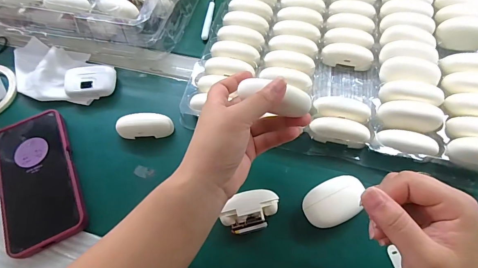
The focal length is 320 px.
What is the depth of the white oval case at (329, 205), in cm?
34.0
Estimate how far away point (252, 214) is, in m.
0.323
